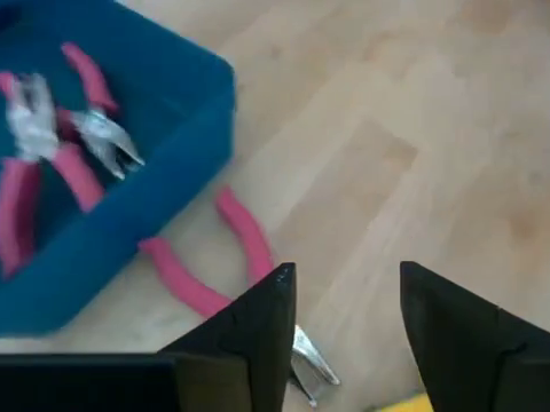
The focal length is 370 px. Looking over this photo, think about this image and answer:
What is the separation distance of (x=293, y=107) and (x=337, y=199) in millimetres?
90

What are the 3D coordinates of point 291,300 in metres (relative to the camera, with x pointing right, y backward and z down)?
(0.004, -0.090, 0.023)

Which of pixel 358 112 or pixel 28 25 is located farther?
pixel 28 25

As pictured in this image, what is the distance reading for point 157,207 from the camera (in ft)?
0.74

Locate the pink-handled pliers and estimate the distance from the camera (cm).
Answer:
(186, 282), 21.6 cm

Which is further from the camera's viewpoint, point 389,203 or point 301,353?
point 389,203

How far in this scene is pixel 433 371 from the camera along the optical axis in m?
0.08

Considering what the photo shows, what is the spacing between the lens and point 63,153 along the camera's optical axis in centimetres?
25.5

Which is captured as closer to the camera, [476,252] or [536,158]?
[476,252]

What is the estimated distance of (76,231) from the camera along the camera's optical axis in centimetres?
17.7

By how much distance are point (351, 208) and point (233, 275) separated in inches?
3.52

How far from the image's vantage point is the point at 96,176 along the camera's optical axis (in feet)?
0.86

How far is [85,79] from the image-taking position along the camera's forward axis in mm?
288

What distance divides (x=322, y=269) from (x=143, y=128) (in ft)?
0.56

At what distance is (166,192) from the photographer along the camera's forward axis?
0.23 metres

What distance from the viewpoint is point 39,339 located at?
221 mm

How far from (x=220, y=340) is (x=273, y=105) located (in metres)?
0.26

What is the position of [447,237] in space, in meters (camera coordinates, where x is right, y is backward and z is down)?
(0.115, -0.237, 0.021)
